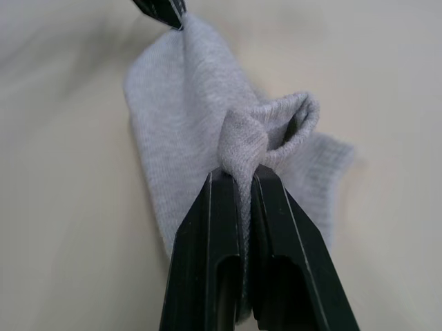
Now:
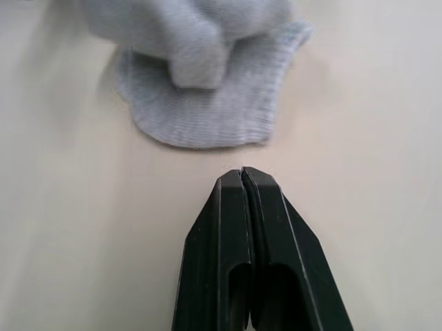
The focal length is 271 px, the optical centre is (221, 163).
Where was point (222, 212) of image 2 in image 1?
on the gripper
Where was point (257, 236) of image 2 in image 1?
on the gripper
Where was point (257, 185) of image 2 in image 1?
on the gripper
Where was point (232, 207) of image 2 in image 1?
on the gripper
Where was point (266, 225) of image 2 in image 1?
on the gripper
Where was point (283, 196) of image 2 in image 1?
on the gripper
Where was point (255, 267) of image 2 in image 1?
on the gripper
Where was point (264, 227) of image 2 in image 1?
on the gripper
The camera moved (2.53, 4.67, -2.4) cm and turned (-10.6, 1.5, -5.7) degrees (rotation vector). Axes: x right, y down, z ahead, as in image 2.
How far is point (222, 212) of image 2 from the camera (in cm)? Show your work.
Same point in image 1: it moves with the camera, so can't triangulate
Depth by eye ~ 6.5 cm
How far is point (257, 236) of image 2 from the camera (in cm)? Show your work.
Same point in image 1: it moves with the camera, so can't triangulate
Depth by eye ~ 6.2 cm
